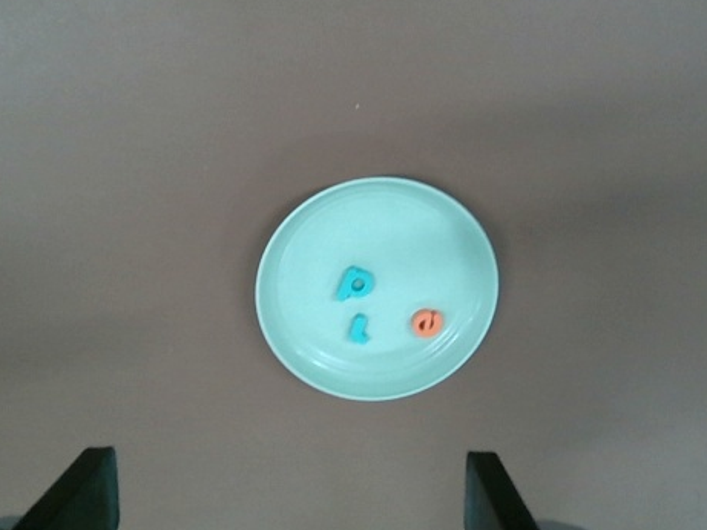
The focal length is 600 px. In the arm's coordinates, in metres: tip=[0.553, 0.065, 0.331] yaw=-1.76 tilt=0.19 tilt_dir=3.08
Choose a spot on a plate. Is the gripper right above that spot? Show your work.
Plate: pixel (379, 285)
Where the gripper would land: (307, 205)
Gap right in the picture ≈ 0.058 m
Gap up in the picture ≈ -0.076 m
Picture right, in the arm's axes = (cos(yaw), sin(yaw)) = (cos(-1.76), sin(-1.76)) = (-0.188, -0.982)
Picture up, in the arm's axes = (-sin(yaw), cos(yaw)) = (0.982, -0.188)
Move = gap right × picture right + gap up × picture up = 0.058 × (-0.188, -0.982) + (-0.076) × (0.982, -0.188) = (-0.086, -0.043) m
Goal = tip + move = (0.553, 0.065) + (-0.086, -0.043) = (0.467, 0.022) m
Length of the move = √((-0.086)² + (-0.043)²) = 0.096 m
Lined up (within 0.02 m)? 0.096 ≥ 0.02, so no
